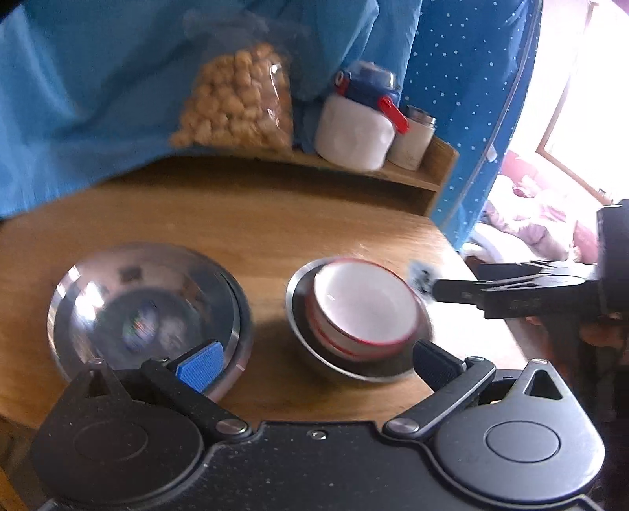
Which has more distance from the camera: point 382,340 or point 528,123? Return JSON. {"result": "point 528,123"}
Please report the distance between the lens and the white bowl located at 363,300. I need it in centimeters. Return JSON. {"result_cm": 22.2}
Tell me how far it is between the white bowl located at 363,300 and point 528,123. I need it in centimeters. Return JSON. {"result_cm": 315.4}
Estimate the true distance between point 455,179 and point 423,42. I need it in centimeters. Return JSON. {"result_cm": 28.9}
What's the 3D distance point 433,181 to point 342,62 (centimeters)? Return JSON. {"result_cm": 25.9}
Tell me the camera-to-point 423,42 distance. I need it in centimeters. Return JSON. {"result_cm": 36.7}
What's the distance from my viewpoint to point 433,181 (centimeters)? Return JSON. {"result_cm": 47.6}
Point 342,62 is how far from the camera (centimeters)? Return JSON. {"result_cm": 32.7}
